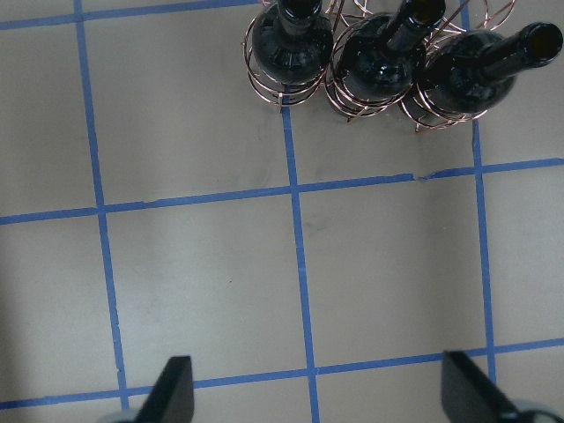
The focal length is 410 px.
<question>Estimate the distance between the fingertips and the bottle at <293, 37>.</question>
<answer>About 244 mm</answer>
